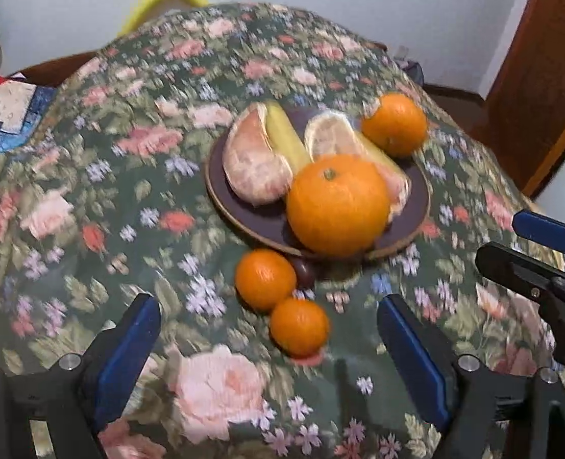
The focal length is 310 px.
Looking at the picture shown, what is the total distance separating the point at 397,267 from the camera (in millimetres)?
220

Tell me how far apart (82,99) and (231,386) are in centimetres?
44.7

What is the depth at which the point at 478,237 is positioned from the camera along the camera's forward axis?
0.838 ft

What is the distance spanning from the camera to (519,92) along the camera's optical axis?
5.001 ft

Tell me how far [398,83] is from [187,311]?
505 mm

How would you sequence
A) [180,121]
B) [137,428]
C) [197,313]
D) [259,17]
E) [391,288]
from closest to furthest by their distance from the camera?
1. [137,428]
2. [197,313]
3. [391,288]
4. [180,121]
5. [259,17]

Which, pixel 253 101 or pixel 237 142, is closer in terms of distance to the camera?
pixel 237 142

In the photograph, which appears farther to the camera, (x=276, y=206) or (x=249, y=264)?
(x=276, y=206)

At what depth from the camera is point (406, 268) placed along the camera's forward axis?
0.721 feet

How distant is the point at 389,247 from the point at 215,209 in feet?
0.423

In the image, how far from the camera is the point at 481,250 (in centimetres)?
13.6

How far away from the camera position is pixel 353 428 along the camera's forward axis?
143mm

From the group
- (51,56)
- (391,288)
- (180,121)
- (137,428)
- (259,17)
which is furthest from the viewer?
(51,56)

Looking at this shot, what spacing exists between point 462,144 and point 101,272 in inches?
17.04

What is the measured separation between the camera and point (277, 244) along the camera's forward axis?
20.2cm

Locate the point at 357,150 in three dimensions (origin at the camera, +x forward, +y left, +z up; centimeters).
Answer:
(23.8, -6.0, 6.2)

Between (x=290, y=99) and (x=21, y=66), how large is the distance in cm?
152.2

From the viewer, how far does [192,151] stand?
0.875ft

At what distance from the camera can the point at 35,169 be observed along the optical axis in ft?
0.678

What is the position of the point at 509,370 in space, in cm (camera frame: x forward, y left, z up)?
(17.0, -16.8, -10.6)

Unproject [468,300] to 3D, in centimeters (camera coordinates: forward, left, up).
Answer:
(20.8, -14.4, -5.7)

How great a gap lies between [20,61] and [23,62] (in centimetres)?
1.6

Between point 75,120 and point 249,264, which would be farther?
point 75,120
